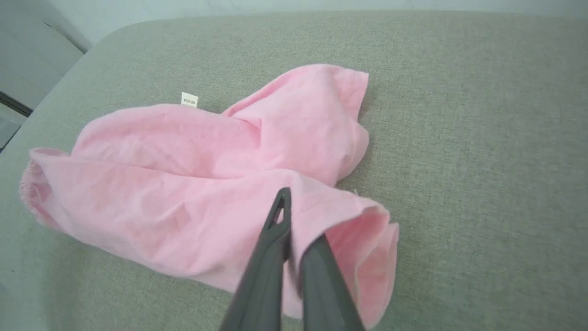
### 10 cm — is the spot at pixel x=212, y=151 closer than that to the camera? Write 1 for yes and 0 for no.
0

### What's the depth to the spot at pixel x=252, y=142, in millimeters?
about 177 mm

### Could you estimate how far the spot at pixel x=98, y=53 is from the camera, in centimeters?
about 42.3 cm

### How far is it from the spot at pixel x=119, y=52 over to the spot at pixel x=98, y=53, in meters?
about 0.078 m

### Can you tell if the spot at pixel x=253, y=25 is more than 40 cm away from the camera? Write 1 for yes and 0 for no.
0

